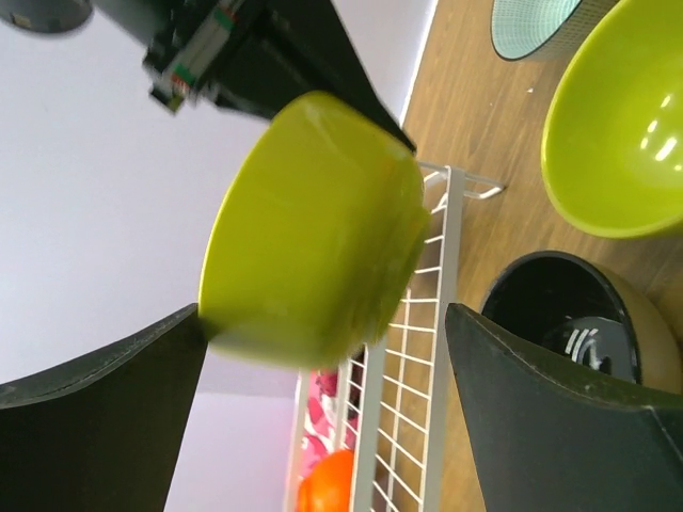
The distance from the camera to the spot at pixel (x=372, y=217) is 5.2 inches.
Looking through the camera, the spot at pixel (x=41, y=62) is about 21.3 inches away.
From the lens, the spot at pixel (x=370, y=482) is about 11.1 inches away.
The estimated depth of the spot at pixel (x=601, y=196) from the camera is 7.9 inches.
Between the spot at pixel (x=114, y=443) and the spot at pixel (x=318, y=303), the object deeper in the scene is the spot at pixel (x=318, y=303).
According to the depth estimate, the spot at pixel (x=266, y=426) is 31.7 inches from the camera.
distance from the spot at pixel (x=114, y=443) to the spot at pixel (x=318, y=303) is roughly 2.5 inches
